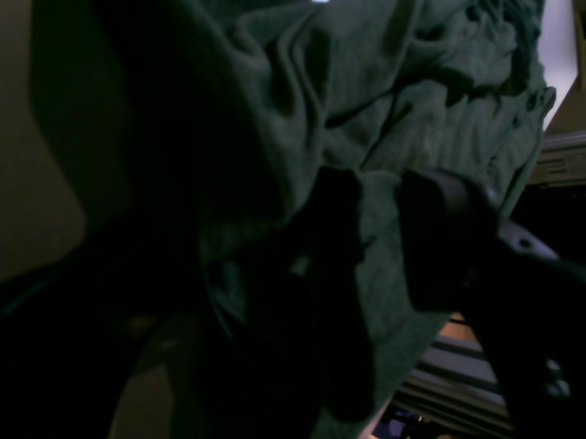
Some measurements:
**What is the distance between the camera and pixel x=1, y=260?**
0.076 m

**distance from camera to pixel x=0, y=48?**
0.074 m

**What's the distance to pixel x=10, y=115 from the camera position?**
0.076 m

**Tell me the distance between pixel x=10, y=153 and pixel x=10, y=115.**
0.008 m

